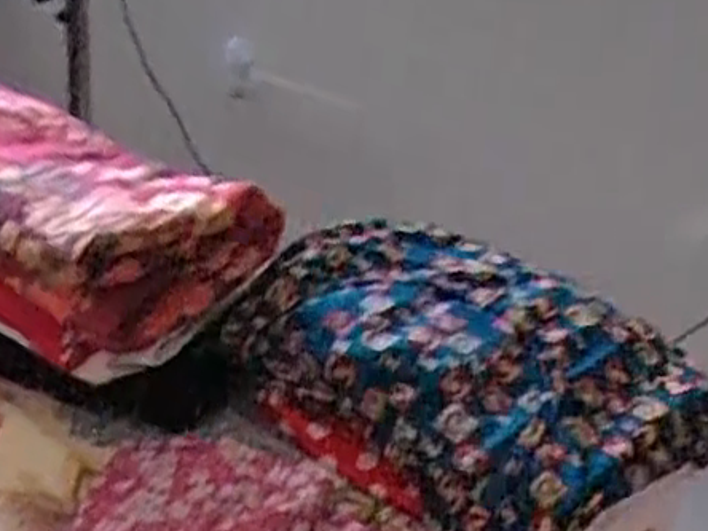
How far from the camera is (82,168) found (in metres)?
0.657

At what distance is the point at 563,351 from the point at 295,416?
154mm

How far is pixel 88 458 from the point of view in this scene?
1.907 feet

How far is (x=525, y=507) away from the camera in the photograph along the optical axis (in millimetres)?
512

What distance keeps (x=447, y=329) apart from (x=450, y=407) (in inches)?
1.86

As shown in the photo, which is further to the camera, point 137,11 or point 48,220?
point 137,11

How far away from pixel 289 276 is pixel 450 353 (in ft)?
0.354

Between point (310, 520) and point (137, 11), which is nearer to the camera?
point (310, 520)

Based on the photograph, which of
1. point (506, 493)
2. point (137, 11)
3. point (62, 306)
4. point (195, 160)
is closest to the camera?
point (506, 493)

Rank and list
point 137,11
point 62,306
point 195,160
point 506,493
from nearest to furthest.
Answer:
point 506,493
point 62,306
point 137,11
point 195,160

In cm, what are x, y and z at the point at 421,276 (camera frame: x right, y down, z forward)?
(4.0, 0.7, 62.0)

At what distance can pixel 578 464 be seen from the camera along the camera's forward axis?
0.518 metres

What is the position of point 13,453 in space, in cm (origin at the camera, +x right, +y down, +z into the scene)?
(-19.0, 10.5, 57.9)

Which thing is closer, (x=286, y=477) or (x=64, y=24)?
(x=286, y=477)

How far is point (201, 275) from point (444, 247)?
0.155 metres

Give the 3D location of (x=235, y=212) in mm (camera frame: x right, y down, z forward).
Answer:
(-70, -31, 617)

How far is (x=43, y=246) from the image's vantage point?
21.76 inches

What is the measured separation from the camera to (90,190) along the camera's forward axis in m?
0.623

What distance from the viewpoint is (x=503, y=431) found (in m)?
0.536

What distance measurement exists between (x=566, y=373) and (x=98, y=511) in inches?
10.15

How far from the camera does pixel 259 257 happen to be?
0.619m

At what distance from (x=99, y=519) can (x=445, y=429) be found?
18.5 cm

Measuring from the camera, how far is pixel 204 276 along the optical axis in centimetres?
60.2
